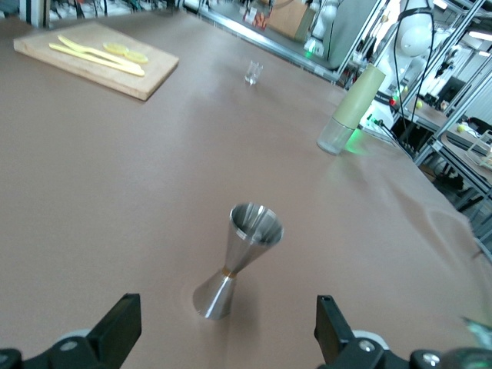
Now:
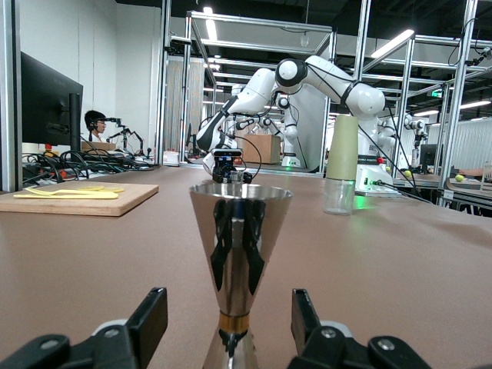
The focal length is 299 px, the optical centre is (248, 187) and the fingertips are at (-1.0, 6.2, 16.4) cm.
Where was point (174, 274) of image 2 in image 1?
[180, 198]
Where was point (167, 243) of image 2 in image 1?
[185, 150]
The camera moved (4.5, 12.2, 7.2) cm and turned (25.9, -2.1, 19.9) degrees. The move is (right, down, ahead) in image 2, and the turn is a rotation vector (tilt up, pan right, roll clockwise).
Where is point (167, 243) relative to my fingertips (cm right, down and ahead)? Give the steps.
In image 1: (185, 150)
Lens distortion: small
Corrected for the turn = (185, 150) rotated by (-25.9, 2.1, -19.9) degrees = (208, 310)
Disparity in y = 310 - 243 = 67 px
Pixels from centre = 310 - 187 = 123 px
Depth = (focal length × move down - pixels from centre × move ahead) / disparity = (299 × 12.2 - 123 × 7.2) / 67 = (3647.8 - 885.6) / 67 = 2762.2 / 67 = 41.2 cm
Right of the camera = (x - centre x) × depth / focal length = (167 - 248) × 41.2 / 299 = -11.2 cm
Down from the camera = (y - centre y) × depth / focal length = (243 - 187) × 41.2 / 299 = 7.7 cm
From the fingertips = (right, down, depth) - fingertips = (-11.2, 7.7, 41.2) - (-1.0, 6.2, 16.4) = (-10.2, 1.5, 24.8) cm
Between the fingers? no
